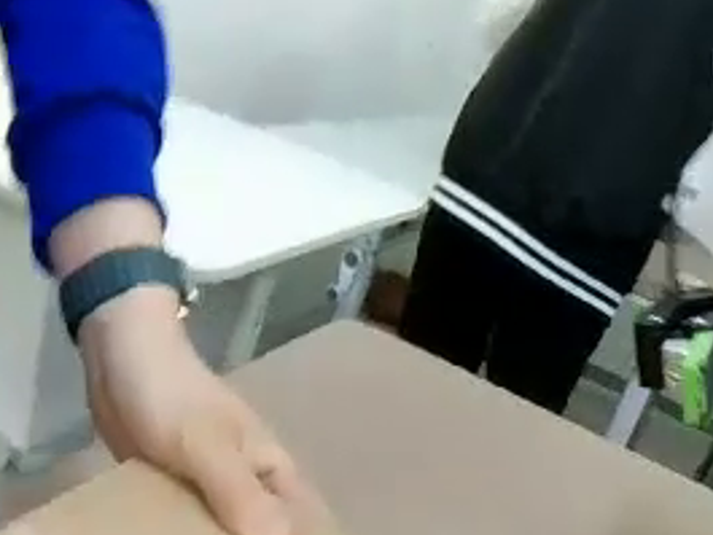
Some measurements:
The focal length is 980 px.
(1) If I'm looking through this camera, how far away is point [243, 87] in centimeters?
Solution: Somewhere near 224.0 centimeters.
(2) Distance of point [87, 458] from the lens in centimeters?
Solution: Somewhere near 56.9 centimeters.
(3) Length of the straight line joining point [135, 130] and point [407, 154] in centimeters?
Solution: 170.6 centimeters or so.
